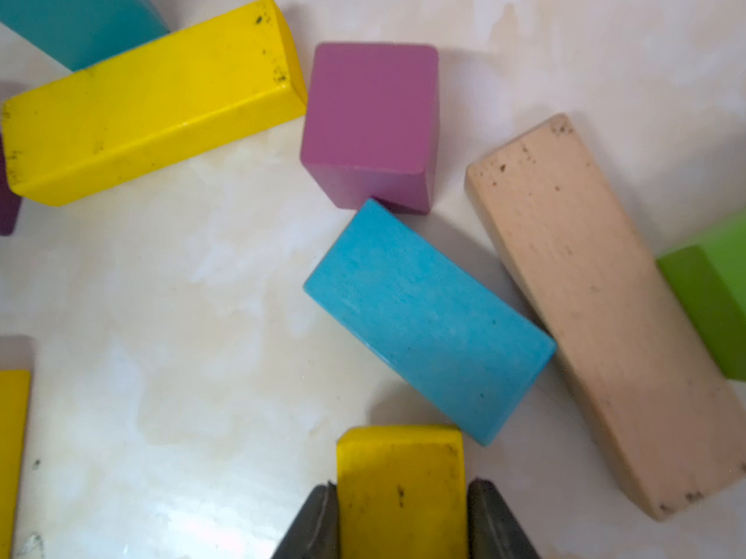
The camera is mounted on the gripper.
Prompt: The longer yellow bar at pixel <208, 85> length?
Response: around 9.2 centimetres

